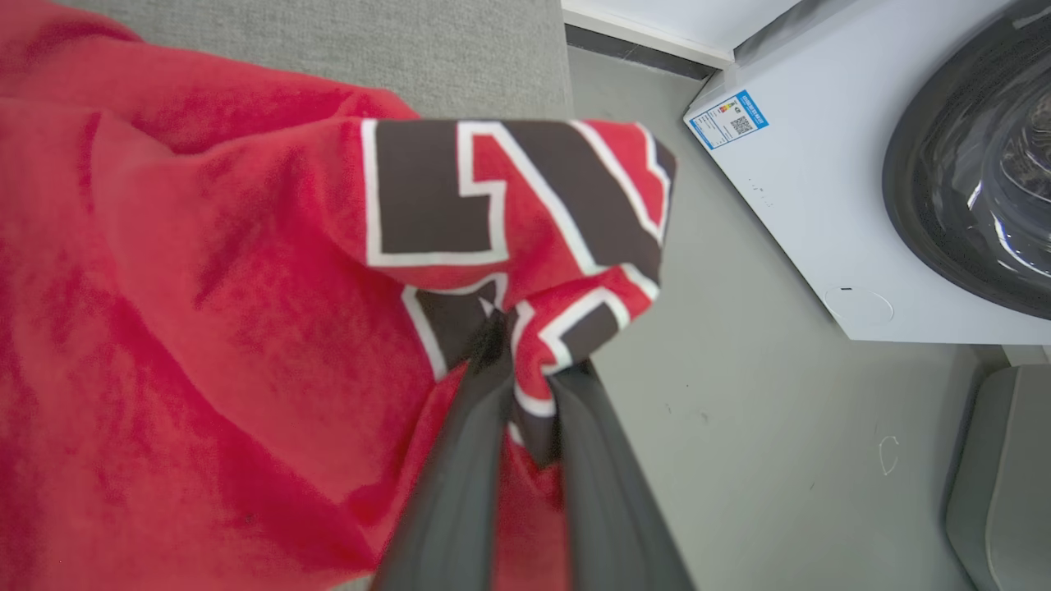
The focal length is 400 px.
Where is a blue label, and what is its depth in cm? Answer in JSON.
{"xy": [728, 118], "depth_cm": 67.8}
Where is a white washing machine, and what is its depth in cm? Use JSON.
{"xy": [813, 205], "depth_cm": 71.9}
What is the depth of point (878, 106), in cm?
55.2
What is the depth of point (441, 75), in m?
0.17
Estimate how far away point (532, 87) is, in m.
0.19
